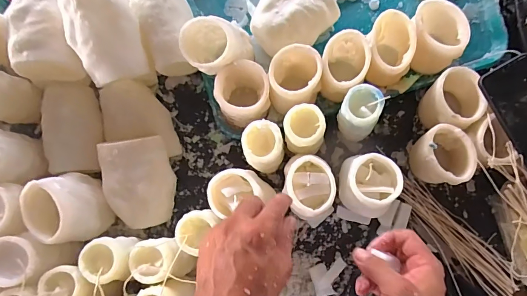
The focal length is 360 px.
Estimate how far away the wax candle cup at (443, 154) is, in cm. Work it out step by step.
Edge pixels: (408, 154), (477, 154)
Physical span ~ 9.3 cm
Span in pixels = 477 - 408 = 69 px
Distance = focal length * physical span / span in pixels = 360 * 9.3 / 69 = 48.5 cm
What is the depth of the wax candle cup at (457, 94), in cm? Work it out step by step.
Edge pixels: (418, 105), (488, 104)
Physical span ~ 9.6 cm
Span in pixels = sqrt((488 - 418)**2 + (105 - 104)**2) = 70 px
Distance = focal length * physical span / span in pixels = 360 * 9.6 / 70 = 49.4 cm
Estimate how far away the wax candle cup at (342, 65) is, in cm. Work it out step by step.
Edge pixels: (343, 30), (340, 102)
Physical span ~ 10.0 cm
Span in pixels = sqrt((343 - 340)**2 + (102 - 30)**2) = 72 px
Distance = focal length * physical span / span in pixels = 360 * 10.0 / 72 = 50.0 cm
